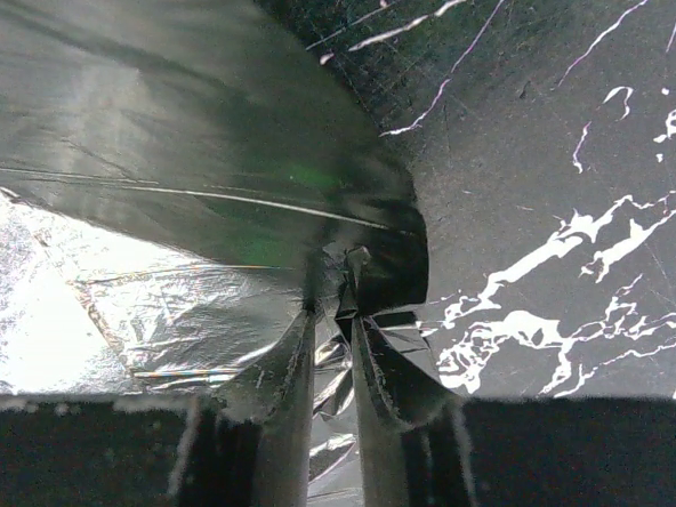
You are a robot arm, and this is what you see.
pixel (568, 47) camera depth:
0.105 meters
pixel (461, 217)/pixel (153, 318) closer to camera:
pixel (461, 217)
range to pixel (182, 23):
0.103 meters
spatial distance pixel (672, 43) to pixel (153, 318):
0.164 meters
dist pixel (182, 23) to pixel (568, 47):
0.090 meters
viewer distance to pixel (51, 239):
0.135 meters
